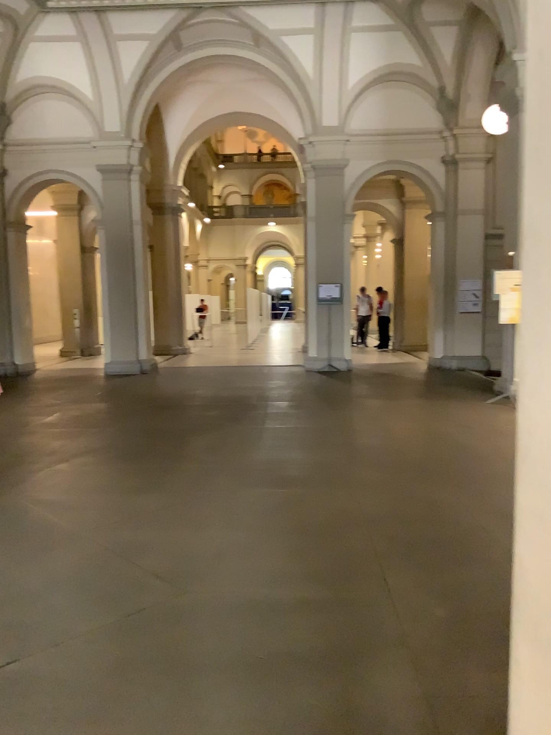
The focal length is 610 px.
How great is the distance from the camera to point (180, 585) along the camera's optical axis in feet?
10.1

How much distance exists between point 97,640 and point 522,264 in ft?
7.91

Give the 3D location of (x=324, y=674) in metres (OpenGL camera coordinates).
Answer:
(0.19, -1.21, -2.35)

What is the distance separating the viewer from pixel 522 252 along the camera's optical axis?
97cm

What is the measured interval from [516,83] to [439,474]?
4.27 m

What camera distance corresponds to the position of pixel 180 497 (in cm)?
451

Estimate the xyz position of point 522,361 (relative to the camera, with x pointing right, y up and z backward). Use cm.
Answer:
(41, 0, -101)

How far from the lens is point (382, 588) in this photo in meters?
3.03

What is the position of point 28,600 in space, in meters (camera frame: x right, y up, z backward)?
(-1.20, -1.17, -2.98)

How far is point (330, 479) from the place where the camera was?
4852mm

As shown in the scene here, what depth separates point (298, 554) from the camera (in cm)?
346

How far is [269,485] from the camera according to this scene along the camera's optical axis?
4.74 m

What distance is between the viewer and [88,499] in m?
4.46

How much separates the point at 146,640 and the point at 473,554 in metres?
1.87

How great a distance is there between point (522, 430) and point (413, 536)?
2.89 m

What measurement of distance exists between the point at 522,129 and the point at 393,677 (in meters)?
2.07

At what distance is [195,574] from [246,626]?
0.59 m

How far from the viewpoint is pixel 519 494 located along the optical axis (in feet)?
3.34
